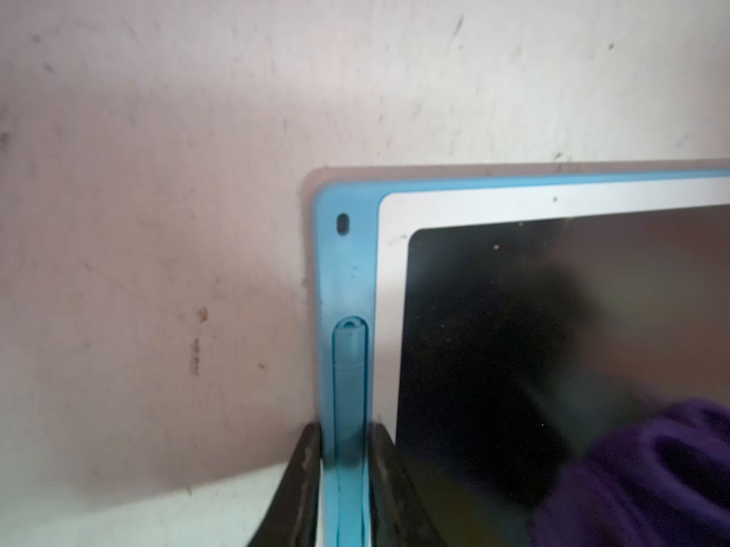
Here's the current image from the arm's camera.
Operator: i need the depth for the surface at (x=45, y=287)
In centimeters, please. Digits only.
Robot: 5.8
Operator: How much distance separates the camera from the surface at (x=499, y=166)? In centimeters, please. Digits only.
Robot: 8.4
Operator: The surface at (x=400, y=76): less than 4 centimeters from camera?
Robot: No
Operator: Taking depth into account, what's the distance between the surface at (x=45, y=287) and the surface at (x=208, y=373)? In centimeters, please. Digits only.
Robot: 3.8
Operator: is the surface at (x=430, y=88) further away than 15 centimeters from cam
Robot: No
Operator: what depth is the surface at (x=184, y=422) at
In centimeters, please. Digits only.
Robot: 7.9
